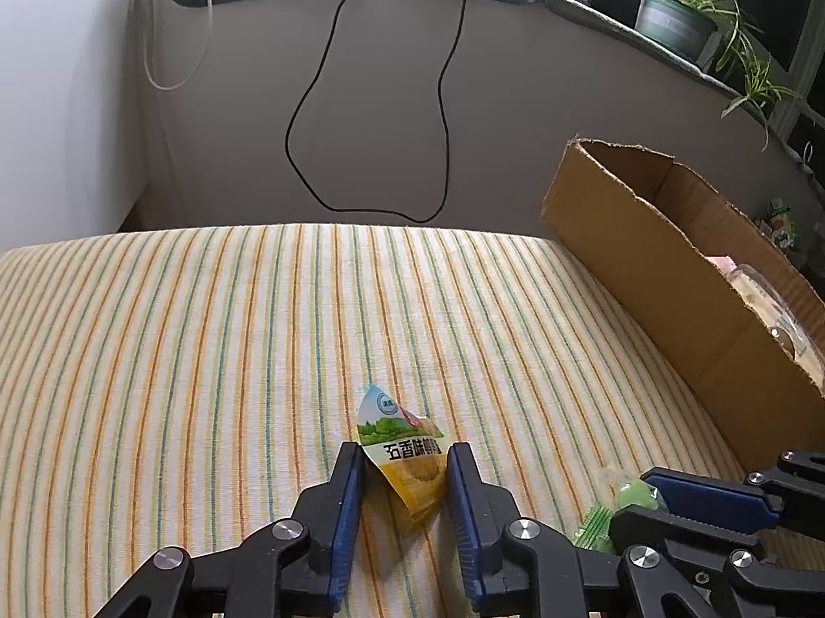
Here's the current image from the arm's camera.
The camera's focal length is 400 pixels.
From the camera's point of view, is the striped cushion or the cardboard box farther away? Tell me briefly.
Answer: That would be the cardboard box.
Along the viewing direction, how far away is the yellow candy packet? Roughly is fine. Tell me briefly.
Answer: The camera is 4 inches from the yellow candy packet.
How far is the striped cushion at (123, 396) to the yellow candy packet at (400, 443)? Roughly is fine. Tell me briefly.
Answer: Somewhere around 4 inches.
